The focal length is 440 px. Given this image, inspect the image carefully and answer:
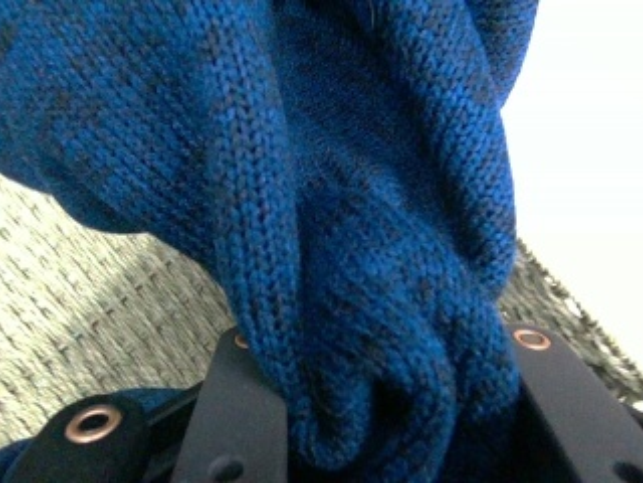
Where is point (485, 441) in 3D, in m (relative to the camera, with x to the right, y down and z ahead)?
(0.025, 0.031, 0.066)

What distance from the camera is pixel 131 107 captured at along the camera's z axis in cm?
7.0

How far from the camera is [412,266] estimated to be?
0.216 ft

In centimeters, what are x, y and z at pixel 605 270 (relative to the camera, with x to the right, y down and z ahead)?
(19.2, 2.0, 29.0)

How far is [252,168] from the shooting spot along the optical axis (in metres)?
0.065

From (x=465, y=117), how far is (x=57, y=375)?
0.258 m

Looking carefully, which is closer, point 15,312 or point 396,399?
point 396,399

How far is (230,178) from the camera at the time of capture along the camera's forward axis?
0.065 m

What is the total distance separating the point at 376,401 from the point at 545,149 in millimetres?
287

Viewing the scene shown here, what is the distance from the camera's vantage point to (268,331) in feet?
0.214

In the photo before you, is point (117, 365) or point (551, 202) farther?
point (551, 202)

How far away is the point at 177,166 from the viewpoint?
0.070 m

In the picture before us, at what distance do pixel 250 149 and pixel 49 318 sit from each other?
0.776 feet

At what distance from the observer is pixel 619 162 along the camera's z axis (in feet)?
0.988

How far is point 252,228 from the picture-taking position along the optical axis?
6.5cm

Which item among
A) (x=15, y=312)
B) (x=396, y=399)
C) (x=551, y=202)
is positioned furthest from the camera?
(x=551, y=202)

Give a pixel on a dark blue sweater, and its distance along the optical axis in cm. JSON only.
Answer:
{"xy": [344, 250], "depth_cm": 6.6}

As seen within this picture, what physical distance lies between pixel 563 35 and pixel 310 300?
33.9 centimetres
